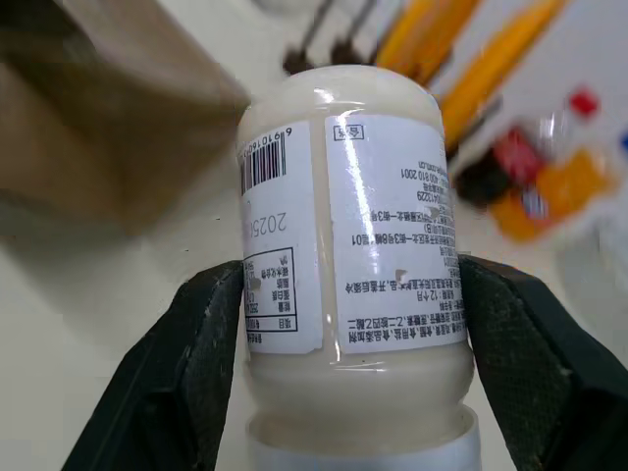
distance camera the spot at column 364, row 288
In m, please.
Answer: 0.078m
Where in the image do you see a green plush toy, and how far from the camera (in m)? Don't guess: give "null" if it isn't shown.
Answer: null
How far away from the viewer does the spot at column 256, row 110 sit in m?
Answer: 0.099m
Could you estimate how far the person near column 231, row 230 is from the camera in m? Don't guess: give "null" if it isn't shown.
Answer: null
